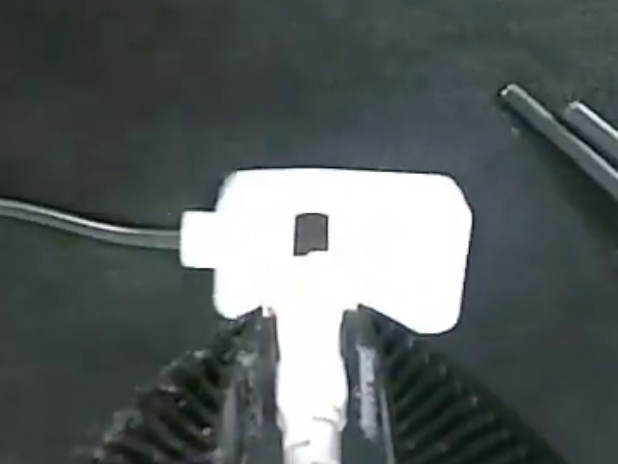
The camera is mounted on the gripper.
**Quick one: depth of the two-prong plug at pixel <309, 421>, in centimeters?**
12.5 centimeters, roughly.

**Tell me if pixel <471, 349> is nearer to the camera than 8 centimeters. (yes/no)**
no

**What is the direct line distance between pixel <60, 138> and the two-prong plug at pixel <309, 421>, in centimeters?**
Roughly 8.0 centimeters in a straight line.

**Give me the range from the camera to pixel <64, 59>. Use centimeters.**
15.7 centimeters from the camera.

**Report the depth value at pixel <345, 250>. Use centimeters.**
I'd estimate 15.7 centimeters.

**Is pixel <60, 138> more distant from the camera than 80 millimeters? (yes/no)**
yes

